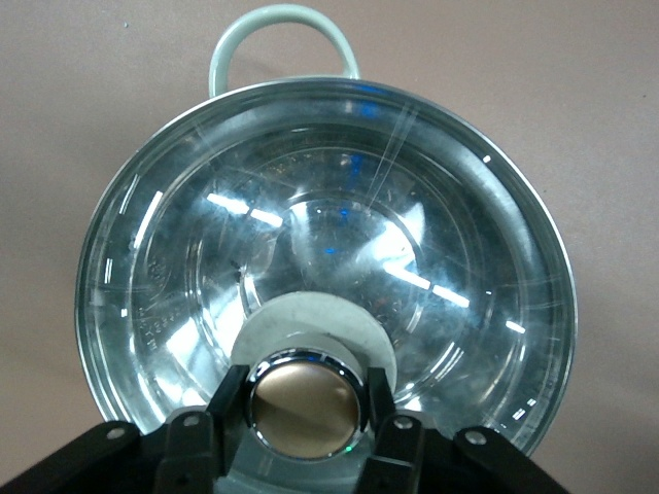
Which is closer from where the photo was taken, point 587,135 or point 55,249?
point 587,135

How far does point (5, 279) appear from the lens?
344 millimetres

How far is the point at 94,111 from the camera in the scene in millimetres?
310

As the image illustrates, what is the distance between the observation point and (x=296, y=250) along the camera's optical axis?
0.264 metres

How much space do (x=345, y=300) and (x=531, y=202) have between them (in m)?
0.104

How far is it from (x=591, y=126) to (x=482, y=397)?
0.215 metres

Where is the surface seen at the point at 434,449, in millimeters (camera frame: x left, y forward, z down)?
(-28, 111, 55)

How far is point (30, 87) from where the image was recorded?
0.310 metres

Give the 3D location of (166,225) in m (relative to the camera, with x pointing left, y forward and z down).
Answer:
(0.087, 0.208, -0.013)

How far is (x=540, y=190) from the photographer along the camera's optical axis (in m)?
0.301

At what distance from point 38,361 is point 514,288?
1.311 ft

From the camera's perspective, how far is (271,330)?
0.155m

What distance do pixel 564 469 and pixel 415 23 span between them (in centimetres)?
38.7

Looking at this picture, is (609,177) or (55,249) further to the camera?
(55,249)

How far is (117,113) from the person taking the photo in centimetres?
30.9

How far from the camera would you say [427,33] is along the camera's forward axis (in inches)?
11.18

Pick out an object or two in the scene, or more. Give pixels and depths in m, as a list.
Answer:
- lid (330, 237): 0.263 m
- tan knob (305, 403): 0.137 m

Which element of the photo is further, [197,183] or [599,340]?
[599,340]
